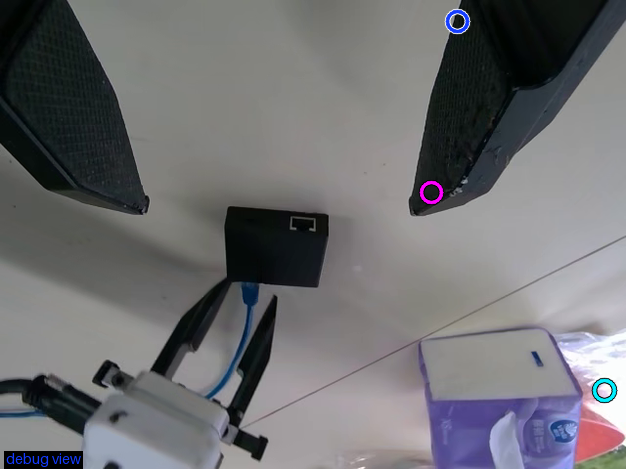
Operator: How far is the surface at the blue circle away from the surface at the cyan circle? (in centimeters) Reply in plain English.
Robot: distance from the surface at the blue circle to the surface at the cyan circle is roughly 32.8cm
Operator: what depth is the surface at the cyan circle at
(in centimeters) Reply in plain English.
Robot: From the viewpoint of this photo, the surface at the cyan circle is 28.5cm away.
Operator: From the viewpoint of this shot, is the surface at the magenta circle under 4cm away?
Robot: No
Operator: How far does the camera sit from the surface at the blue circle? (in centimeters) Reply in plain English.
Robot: The surface at the blue circle lies at roughly 7.0cm from the camera.
